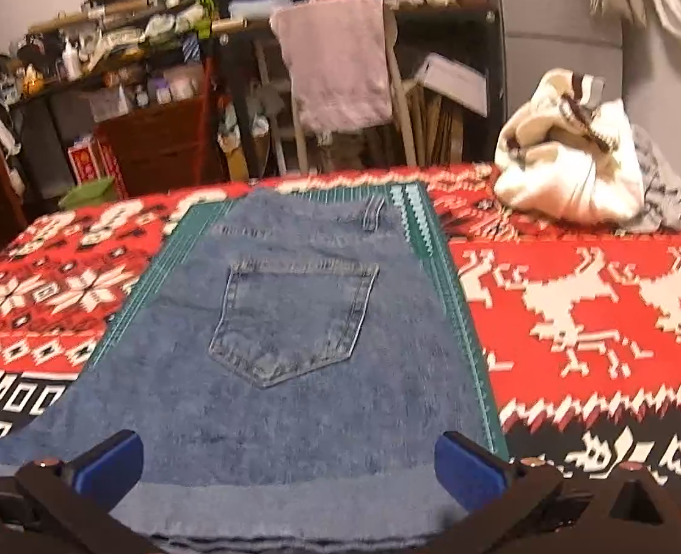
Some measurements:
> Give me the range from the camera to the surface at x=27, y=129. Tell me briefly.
Roughly 1.99 m from the viewpoint.
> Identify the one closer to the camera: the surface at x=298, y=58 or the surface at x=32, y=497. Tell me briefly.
The surface at x=32, y=497 is the nearer one.
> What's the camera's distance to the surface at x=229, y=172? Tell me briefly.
Roughly 1.79 m from the viewpoint.
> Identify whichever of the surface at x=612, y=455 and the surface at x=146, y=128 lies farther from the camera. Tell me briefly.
the surface at x=146, y=128
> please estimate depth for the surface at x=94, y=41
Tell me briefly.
I'd estimate 1.56 m.
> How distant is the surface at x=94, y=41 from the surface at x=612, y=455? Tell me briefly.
Estimated: 2.12 m.
